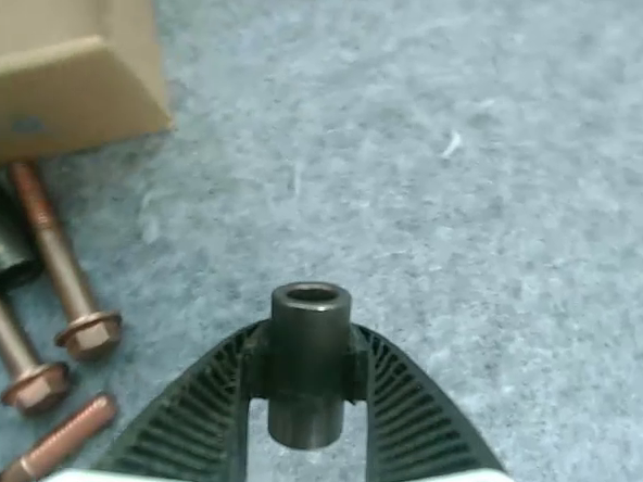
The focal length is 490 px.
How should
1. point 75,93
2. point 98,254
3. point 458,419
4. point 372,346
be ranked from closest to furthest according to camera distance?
point 458,419, point 372,346, point 75,93, point 98,254

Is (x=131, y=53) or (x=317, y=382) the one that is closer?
(x=317, y=382)

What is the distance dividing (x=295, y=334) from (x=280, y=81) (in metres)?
0.113

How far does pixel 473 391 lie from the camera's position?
0.162 m

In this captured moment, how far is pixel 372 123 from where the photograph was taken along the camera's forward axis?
18.1cm

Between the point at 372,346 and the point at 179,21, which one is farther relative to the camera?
the point at 179,21

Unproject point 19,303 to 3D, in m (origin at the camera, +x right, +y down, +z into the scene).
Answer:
(-0.105, 0.022, 0.173)

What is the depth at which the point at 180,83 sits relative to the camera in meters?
0.186

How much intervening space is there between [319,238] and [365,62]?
70mm

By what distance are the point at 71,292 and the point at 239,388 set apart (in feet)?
0.306

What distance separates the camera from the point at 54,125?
0.532ft

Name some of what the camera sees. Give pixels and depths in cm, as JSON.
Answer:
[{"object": "single black sleeve", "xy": [311, 307], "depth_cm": 10.5}]

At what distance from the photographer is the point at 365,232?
0.173 m

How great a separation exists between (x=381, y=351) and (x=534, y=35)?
0.143 m

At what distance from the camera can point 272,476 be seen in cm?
16.0

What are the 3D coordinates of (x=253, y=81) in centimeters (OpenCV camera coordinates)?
(-2.5, -6.0, 18.5)

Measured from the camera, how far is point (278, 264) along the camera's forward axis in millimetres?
172

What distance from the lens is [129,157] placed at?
0.182 metres
